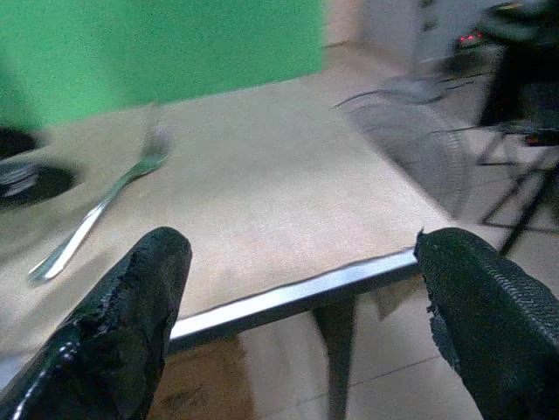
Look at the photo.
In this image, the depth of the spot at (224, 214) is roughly 28.7 centimetres.
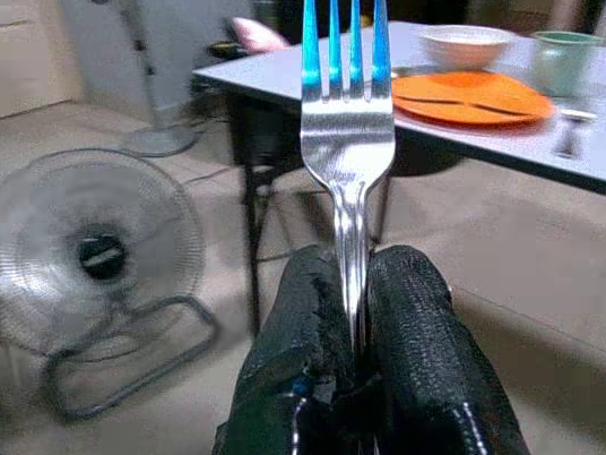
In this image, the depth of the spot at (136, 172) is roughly 94.5 centimetres.
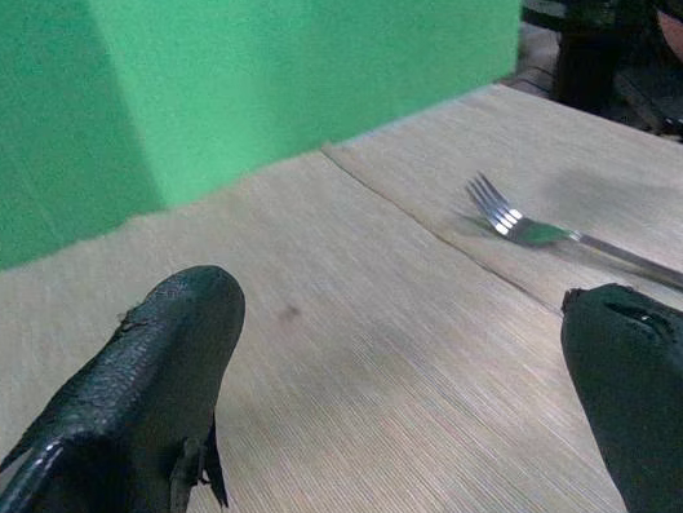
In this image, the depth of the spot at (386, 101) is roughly 45.7 centimetres.
